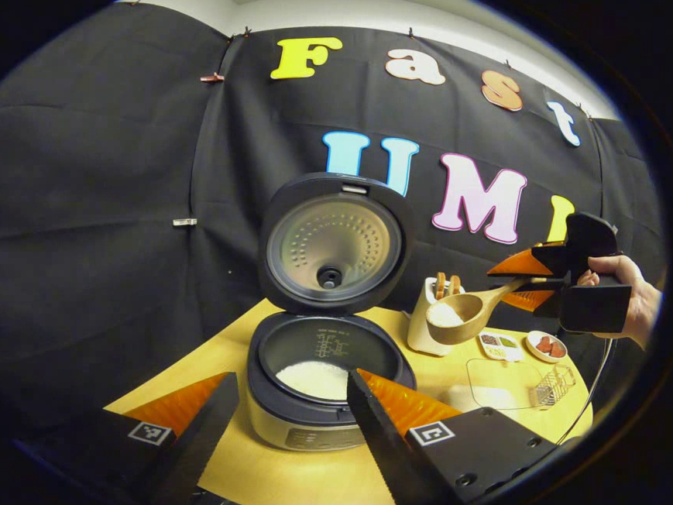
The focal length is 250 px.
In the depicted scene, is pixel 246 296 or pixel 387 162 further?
pixel 246 296

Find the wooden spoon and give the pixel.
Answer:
[468, 312]

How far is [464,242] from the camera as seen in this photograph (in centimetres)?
81.3

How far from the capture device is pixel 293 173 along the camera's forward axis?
0.89m

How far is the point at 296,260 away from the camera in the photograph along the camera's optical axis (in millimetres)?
391

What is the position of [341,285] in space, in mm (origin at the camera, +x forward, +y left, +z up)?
(427, -10, -65)

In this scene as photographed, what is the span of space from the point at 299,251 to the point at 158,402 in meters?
0.32

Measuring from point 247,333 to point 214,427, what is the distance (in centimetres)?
55.5

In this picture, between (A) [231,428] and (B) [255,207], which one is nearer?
(A) [231,428]

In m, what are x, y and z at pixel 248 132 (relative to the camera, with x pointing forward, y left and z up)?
(0.838, 0.327, 0.551)

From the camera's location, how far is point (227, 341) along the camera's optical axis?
20.82 inches

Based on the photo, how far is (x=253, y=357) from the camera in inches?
11.36

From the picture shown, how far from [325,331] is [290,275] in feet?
0.45

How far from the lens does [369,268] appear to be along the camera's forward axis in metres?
0.42

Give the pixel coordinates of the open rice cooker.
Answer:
[324,366]

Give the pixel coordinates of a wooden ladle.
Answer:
(429, 320)

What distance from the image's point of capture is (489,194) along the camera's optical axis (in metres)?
0.76

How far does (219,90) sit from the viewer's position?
2.569 ft

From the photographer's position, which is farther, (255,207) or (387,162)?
(255,207)

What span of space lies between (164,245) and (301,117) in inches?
30.21
